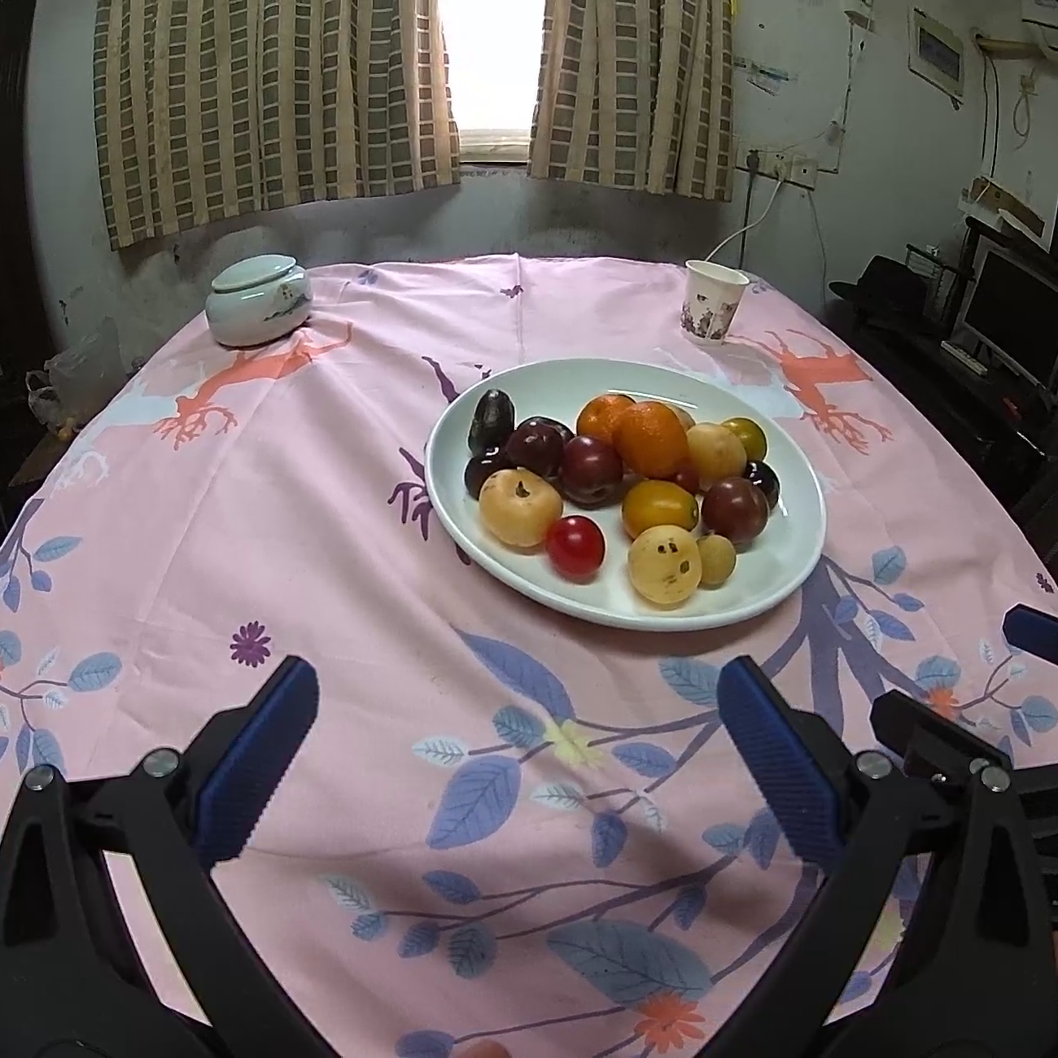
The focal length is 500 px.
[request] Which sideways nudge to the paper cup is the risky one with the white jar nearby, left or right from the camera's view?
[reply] left
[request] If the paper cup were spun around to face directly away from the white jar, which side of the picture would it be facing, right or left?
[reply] right
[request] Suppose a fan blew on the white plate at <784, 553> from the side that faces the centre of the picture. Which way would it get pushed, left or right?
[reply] right
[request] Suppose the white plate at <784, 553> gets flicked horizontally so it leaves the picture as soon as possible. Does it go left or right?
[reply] right
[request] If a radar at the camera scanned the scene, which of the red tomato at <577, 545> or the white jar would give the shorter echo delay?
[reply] the red tomato
